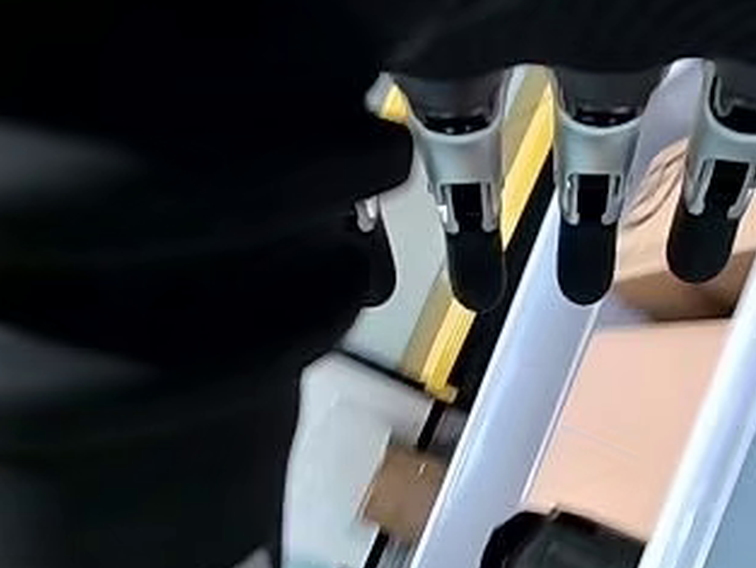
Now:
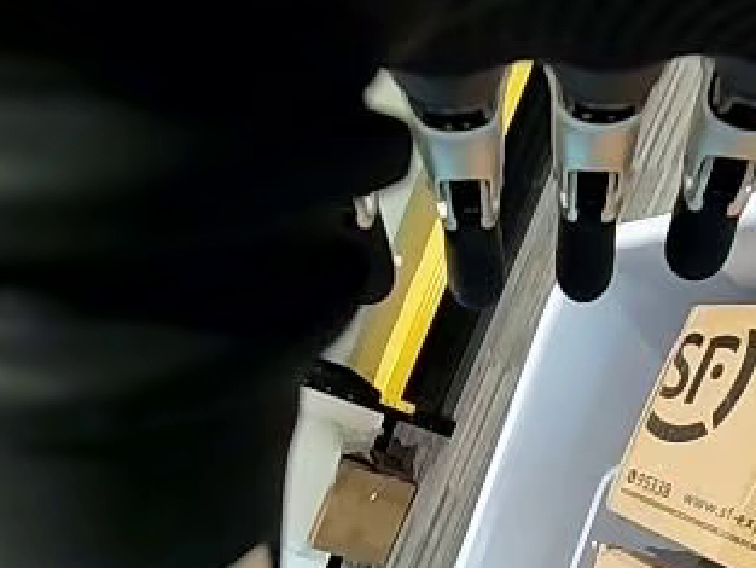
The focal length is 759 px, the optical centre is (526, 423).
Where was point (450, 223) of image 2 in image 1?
on the gripper
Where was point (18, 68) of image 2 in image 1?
on the gripper
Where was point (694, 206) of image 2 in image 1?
on the gripper
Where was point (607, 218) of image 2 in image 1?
on the gripper
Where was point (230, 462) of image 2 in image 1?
on the gripper
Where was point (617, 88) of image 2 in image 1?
on the gripper
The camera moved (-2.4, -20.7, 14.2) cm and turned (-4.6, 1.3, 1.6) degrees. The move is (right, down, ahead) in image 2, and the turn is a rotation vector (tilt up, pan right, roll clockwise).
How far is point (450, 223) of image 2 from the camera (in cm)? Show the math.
Match in image 1: it moves with the camera, so can't triangulate
Estimated depth ≈ 16.3 cm
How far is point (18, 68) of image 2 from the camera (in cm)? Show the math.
Match in image 1: it moves with the camera, so can't triangulate
Estimated depth ≈ 4.4 cm
